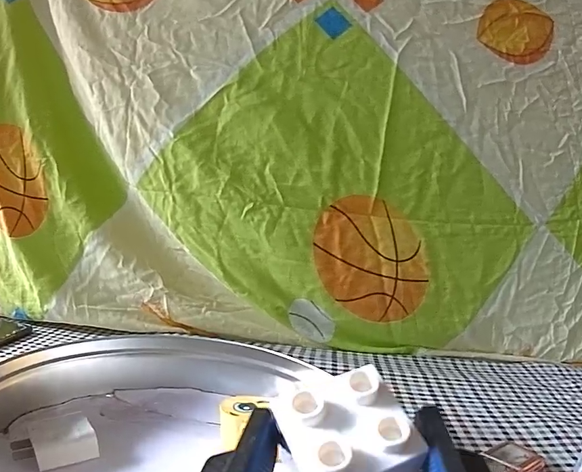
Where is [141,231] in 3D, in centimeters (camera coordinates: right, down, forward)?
(-20.1, -1.2, 53.2)

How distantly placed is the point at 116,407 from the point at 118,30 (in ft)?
1.572

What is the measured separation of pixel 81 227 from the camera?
0.519m

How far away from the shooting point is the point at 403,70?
50.4cm

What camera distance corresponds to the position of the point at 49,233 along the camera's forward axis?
0.516m

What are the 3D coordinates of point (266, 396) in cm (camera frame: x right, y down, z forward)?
(-2.2, 12.7, 31.3)

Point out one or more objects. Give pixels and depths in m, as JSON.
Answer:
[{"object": "white charger", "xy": [55, 441], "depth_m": 0.214}, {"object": "white studded brick", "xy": [350, 447], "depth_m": 0.085}]

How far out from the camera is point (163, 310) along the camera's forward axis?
21.22 inches

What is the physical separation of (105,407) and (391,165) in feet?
1.370

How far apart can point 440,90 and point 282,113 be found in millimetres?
210

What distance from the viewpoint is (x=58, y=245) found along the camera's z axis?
518 millimetres

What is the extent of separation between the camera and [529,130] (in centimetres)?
50.8

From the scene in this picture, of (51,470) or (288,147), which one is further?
(288,147)

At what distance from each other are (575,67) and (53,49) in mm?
788

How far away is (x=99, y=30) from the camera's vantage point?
1.614ft

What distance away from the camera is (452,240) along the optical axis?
0.513 meters
